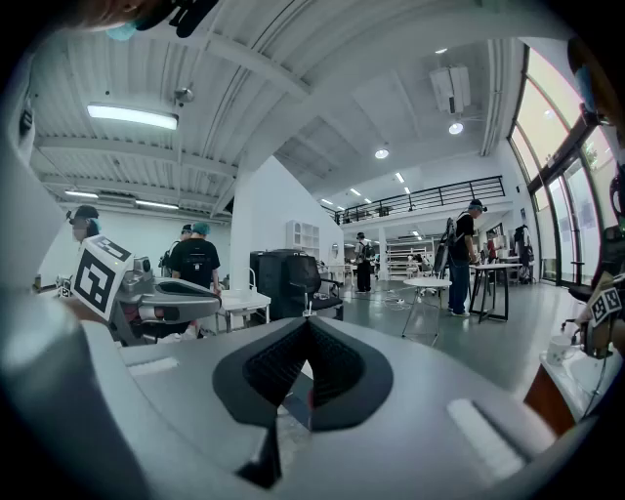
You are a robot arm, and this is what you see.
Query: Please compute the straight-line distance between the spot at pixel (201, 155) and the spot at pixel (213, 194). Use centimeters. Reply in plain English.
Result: The spot at pixel (201, 155) and the spot at pixel (213, 194) are 173.8 centimeters apart.
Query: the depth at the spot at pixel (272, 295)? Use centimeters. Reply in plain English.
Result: The spot at pixel (272, 295) sits 193.9 centimeters from the camera.
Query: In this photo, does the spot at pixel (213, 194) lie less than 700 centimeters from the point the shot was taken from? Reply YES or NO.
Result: YES
